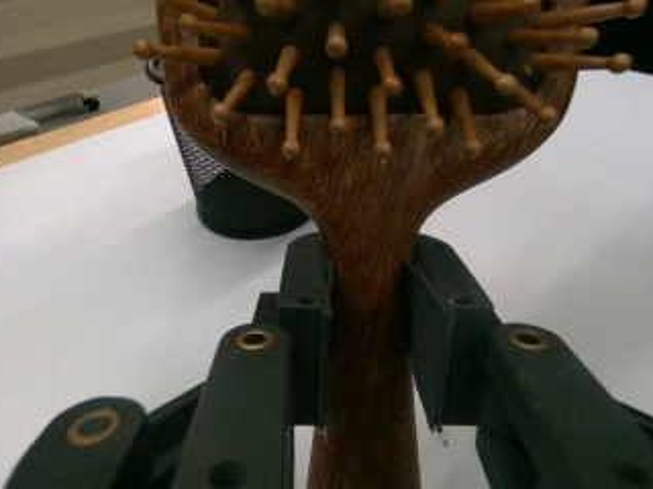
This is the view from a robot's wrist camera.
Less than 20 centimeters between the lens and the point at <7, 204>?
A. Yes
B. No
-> B
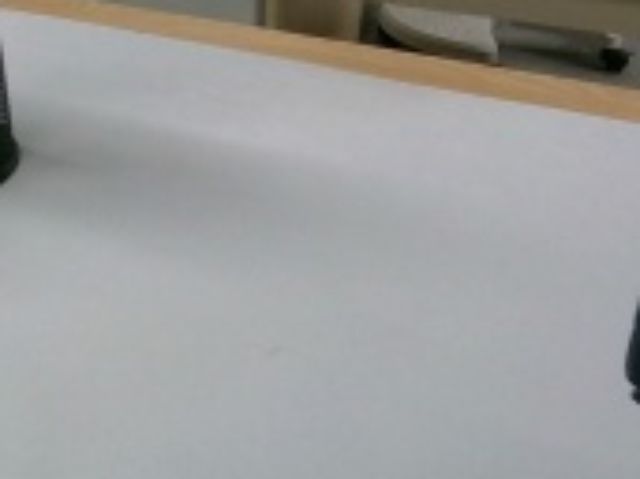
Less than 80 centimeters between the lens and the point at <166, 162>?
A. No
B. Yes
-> B
